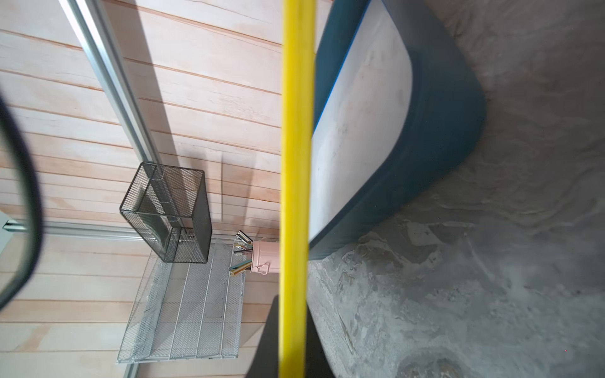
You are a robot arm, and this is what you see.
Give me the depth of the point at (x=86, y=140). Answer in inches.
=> 18.1
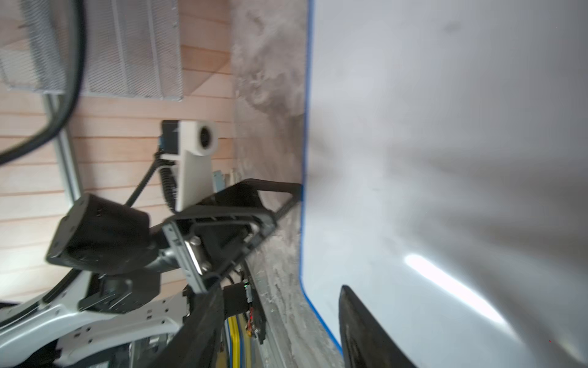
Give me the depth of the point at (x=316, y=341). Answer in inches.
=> 8.6
